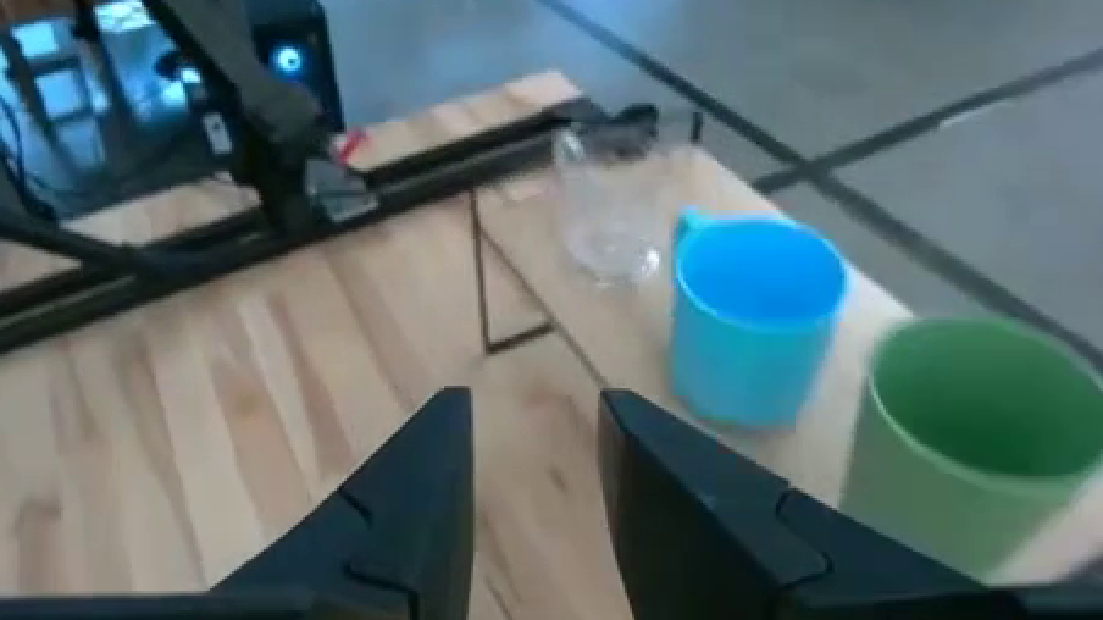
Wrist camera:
Horizontally in the camera view, the space between the green cup and the blue mug lies on which side of the green cup, left or right?
Answer:
left
Does moving the green cup leftward, as the camera sees it, eat into the gap between it and the blue mug?
Answer:
yes
If you cropped rows off the bottom of the photo one at a time, which of the blue mug or the green cup would disappear first?
Answer:
the green cup
